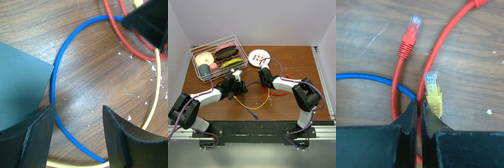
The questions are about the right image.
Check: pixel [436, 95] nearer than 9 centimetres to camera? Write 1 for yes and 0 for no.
0
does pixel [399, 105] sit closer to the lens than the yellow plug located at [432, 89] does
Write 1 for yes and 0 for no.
0
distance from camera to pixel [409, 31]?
The camera is 0.141 metres from pixel [409, 31].
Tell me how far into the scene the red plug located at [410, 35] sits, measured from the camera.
It's 0.141 metres away.
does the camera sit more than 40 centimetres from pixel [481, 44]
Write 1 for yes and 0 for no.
0
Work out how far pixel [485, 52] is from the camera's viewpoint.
0.156 metres or so.
